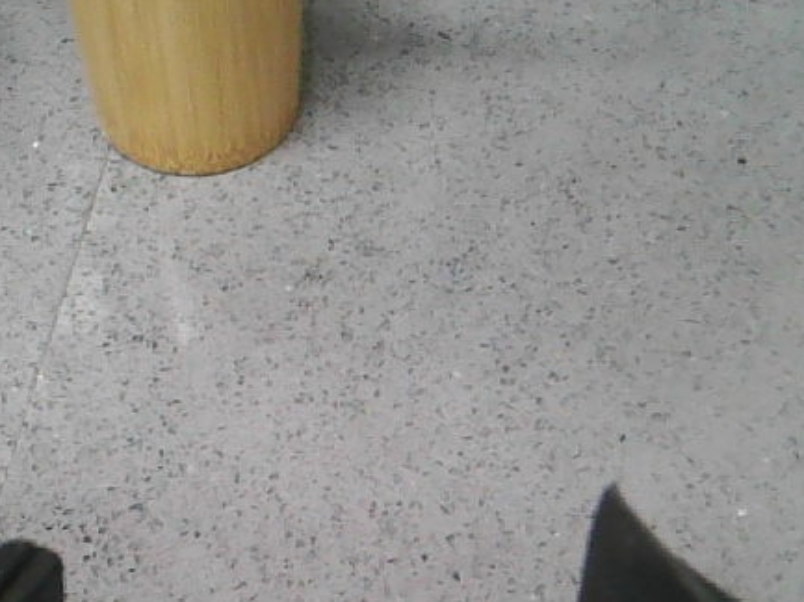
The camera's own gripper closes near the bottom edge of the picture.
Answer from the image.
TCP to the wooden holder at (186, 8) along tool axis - 7.7 inches
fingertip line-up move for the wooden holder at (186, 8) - left 1.5 inches, up 2.7 inches
